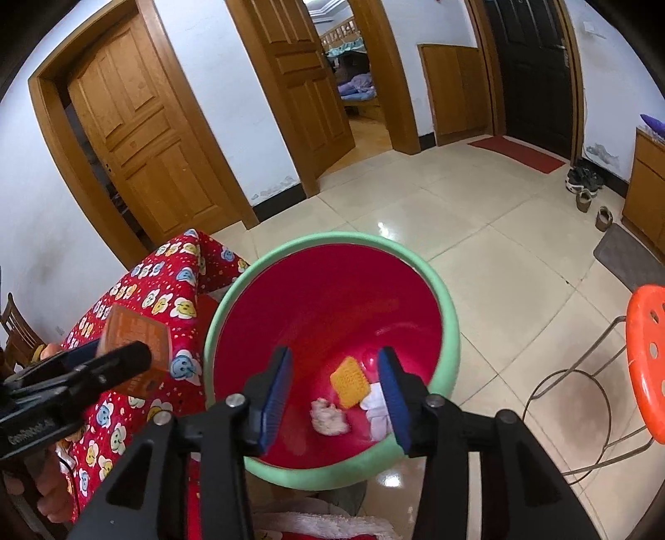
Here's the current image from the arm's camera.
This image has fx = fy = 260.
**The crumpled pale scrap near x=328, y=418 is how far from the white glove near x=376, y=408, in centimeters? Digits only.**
7.0

